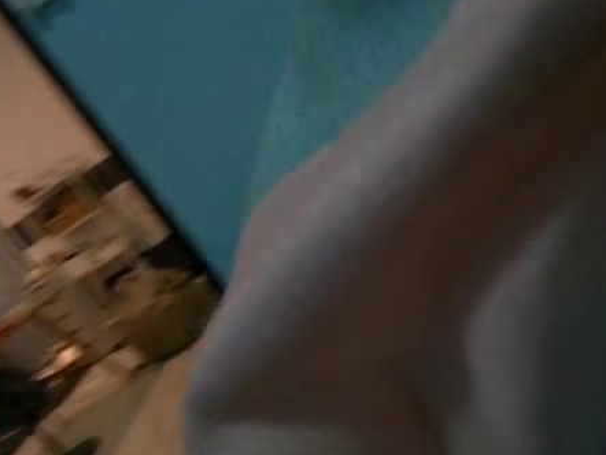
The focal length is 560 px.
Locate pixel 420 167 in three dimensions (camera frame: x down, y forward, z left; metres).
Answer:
(-0.008, 0.072, -0.015)

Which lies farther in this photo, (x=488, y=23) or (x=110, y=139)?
(x=110, y=139)

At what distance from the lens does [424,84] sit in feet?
0.253

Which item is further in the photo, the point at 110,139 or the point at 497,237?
the point at 110,139

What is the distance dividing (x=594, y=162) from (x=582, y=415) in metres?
0.036

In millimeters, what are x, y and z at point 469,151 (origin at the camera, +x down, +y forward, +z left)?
(-10, 73, -23)

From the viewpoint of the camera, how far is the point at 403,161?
0.073 meters

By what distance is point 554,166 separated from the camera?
0.078 metres

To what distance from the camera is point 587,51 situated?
0.071 meters

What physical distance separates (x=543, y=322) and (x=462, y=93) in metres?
0.032

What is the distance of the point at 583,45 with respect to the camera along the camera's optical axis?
71mm

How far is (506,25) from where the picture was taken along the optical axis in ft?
0.236

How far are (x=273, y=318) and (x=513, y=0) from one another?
5.7cm

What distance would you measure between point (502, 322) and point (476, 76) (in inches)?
1.29

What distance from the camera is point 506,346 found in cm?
6.8

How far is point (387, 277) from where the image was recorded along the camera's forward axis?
3.28 inches
